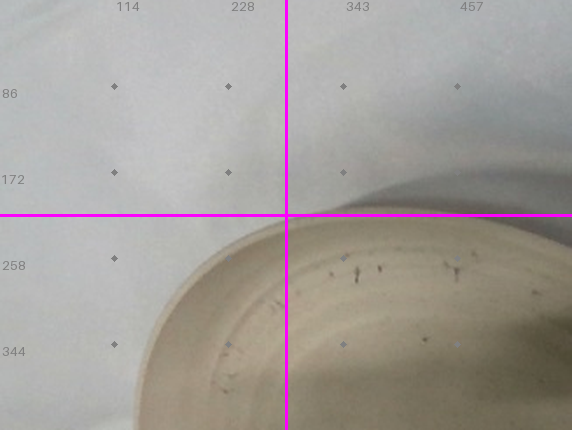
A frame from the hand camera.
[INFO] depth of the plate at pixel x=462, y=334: 7.6 inches
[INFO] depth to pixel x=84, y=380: 12.4 inches
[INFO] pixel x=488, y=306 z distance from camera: 7.3 inches
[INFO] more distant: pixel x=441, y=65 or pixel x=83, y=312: pixel x=83, y=312
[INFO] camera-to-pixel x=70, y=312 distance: 12.1 inches
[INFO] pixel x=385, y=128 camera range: 7.7 inches
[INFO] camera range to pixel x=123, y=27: 9.6 inches
